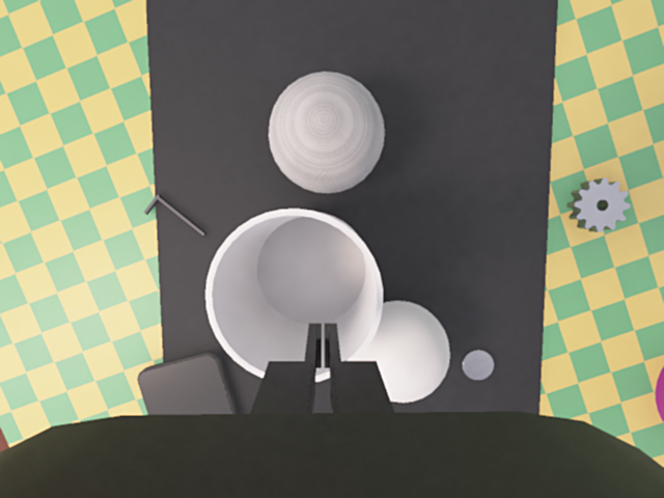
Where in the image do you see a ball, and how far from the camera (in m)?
(409,351), 0.217 m

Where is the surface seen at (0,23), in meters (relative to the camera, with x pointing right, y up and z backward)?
(-0.251, 0.171, -0.274)

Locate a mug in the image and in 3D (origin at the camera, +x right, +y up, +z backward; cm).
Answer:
(293, 288), at (-3.0, -3.1, -27.8)

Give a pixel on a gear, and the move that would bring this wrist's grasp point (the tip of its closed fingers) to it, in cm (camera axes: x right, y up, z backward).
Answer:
(606, 205), offset (20.3, 6.9, -10.8)

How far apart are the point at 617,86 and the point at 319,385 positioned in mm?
316

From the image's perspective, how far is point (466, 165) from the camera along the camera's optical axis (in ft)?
0.885

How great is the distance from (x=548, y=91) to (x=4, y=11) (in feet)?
1.345

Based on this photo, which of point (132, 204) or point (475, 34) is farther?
point (132, 204)

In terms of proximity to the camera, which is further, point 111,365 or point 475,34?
point 111,365

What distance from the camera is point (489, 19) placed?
0.854 ft

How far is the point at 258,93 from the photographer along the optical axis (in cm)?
27.0

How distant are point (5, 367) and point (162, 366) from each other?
137mm

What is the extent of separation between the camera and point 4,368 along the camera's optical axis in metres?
0.298

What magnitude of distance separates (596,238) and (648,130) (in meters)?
0.086

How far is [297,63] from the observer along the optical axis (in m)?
0.267

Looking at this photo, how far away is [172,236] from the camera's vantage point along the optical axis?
0.925ft

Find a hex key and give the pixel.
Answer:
(174, 211)

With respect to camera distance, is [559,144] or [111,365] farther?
[111,365]

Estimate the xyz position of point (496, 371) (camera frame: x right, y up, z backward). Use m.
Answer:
(0.128, -0.096, -0.282)

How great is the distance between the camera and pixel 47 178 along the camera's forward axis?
28.3cm

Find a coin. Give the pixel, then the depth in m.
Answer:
[477, 364], 0.280 m

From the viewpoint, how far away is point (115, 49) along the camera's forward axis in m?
0.273
